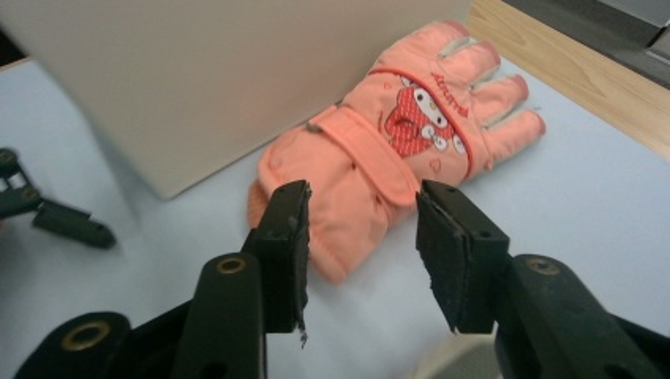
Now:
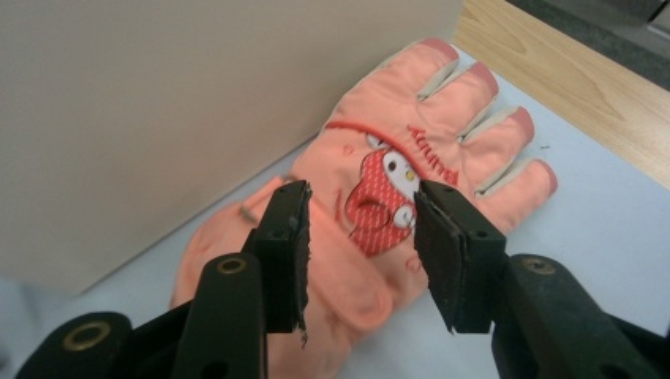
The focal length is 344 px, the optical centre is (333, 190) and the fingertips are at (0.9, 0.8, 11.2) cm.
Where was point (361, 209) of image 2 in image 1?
[397, 126]
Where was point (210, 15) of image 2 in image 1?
out of view
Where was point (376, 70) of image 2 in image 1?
[408, 36]
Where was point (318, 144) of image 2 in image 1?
[364, 83]
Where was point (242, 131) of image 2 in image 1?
[304, 76]
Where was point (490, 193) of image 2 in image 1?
[493, 129]
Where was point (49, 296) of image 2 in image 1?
[146, 198]
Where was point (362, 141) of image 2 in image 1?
[398, 80]
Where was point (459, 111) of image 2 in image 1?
[469, 67]
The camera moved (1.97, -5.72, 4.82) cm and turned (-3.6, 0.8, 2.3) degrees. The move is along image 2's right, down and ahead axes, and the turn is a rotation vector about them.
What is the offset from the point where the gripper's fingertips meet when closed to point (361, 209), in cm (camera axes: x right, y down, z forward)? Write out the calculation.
Same point in image 1: (397, 126)
Lens distortion: small
With the camera's turn undone = (397, 126) rotated by (3.6, -0.8, -2.3) degrees = (390, 101)
Shift in y = 101 - 209 = -108 px
Pixels from centre = 101 - 190 = -89 px
Depth = (focal length * move down - pixels from centre * move ahead) / shift = (344 * (-5.72) - (-89) * 4.82) / (-108) = (-1967.68 - (-428.98)) / (-108) = -1538.7 / (-108) = 14.2 cm
Right of the camera = (x - centre x) * depth / focal length = (361 - 333) * 14.2 / 344 = 1.2 cm
Down from the camera = (y - centre y) * depth / focal length = (209 - 190) * 14.2 / 344 = 0.8 cm
From the fingertips = (right, down, depth) - fingertips = (1.2, 0.8, 14.2) - (0.9, 0.8, 11.2) = (0.3, 0.0, 3.0) cm
Between the fingers? no
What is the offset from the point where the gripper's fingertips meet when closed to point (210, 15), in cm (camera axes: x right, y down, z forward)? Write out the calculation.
Same point in image 1: out of view, so can't triangulate
Depth by eye ~ 11.6 cm
Right of the camera = (x - centre x) * depth / focal length = (210 - 333) * 11.6 / 344 = -4.1 cm
Down from the camera = (y - centre y) * depth / focal length = (15 - 190) * 11.6 / 344 = -5.9 cm
From the fingertips = (right, down, depth) - fingertips = (-4.1, -5.9, 11.6) - (0.9, 0.8, 11.2) = (-5.0, -6.7, 0.4) cm
Between the fingers? no
